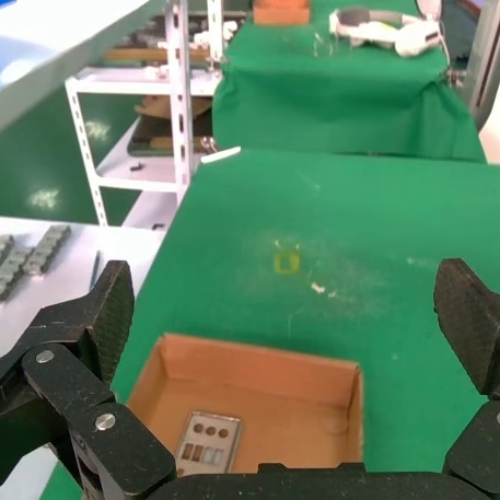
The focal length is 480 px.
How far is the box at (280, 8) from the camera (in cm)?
142.3
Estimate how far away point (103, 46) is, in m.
0.392
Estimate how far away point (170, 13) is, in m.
0.588
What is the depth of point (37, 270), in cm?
72.2
